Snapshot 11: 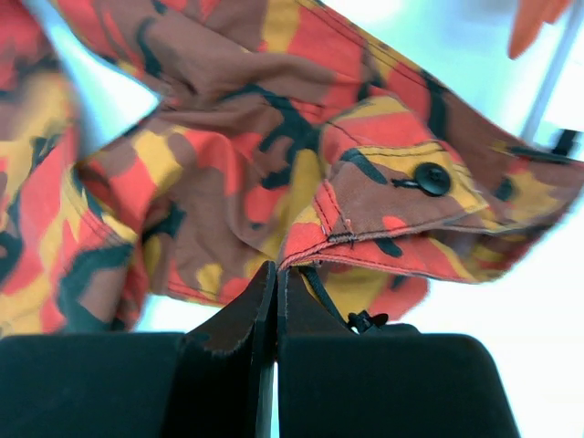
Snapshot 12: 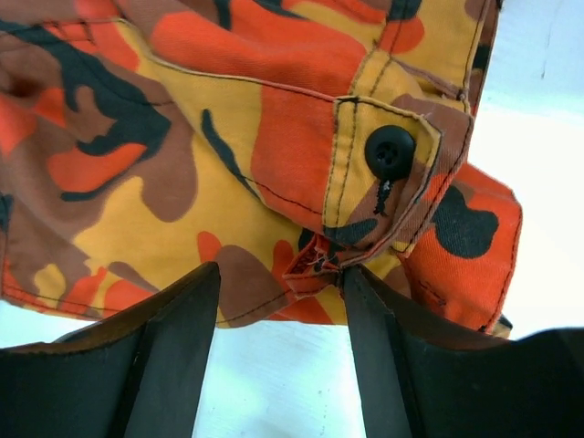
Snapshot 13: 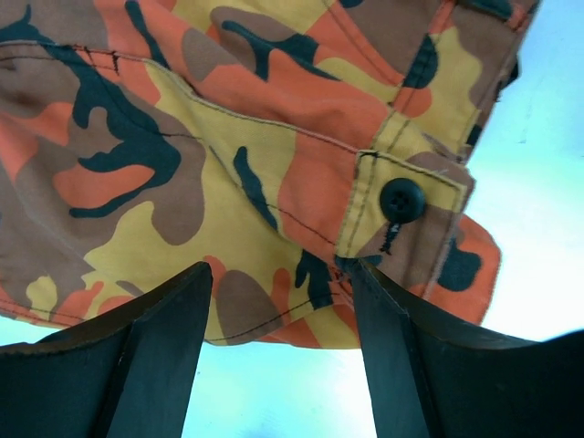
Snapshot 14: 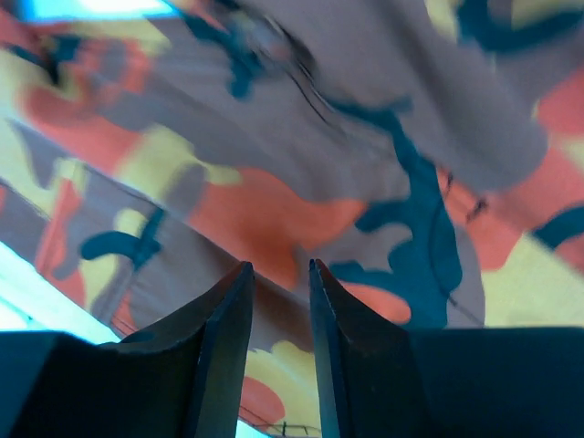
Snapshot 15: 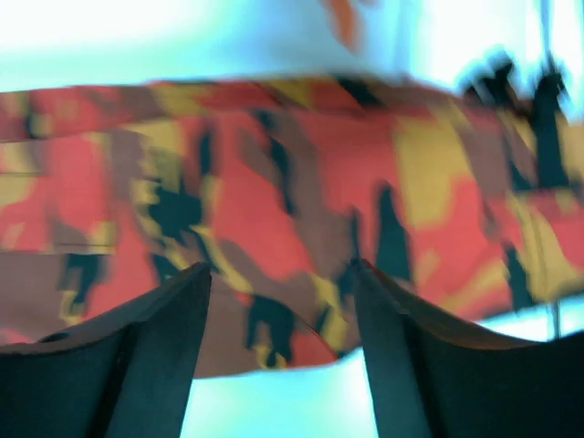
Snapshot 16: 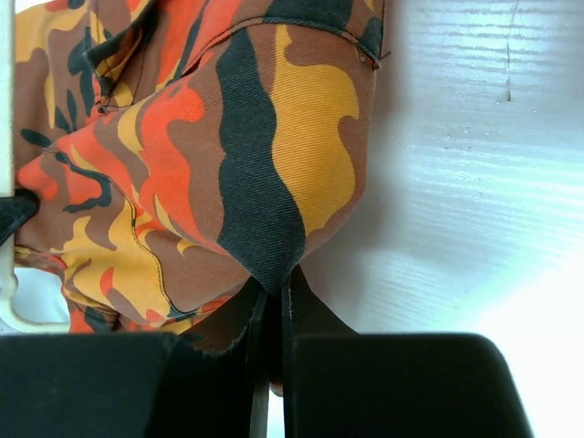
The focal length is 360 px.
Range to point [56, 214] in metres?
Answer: 0.276 m
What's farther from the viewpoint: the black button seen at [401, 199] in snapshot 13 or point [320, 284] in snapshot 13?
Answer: Point [320, 284] in snapshot 13
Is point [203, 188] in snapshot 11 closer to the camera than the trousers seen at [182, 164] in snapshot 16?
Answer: No
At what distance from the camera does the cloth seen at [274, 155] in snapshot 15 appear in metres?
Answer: 0.281 m
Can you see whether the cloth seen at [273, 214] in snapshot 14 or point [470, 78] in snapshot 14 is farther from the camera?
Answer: The cloth seen at [273, 214] in snapshot 14
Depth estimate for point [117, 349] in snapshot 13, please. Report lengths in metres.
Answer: 0.071 m
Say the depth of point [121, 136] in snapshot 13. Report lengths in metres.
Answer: 0.214 m
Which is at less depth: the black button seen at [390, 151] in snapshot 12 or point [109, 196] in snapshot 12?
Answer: The black button seen at [390, 151] in snapshot 12
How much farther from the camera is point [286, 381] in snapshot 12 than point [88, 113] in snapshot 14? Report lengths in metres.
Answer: 0.084 m
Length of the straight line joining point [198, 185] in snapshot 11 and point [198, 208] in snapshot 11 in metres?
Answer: 0.020 m
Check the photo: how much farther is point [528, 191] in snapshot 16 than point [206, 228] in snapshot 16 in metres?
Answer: 0.021 m
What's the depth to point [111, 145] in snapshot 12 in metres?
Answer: 0.208 m
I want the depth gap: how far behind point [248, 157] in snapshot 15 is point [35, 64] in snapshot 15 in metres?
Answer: 0.053 m
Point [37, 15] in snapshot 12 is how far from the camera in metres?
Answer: 0.197 m
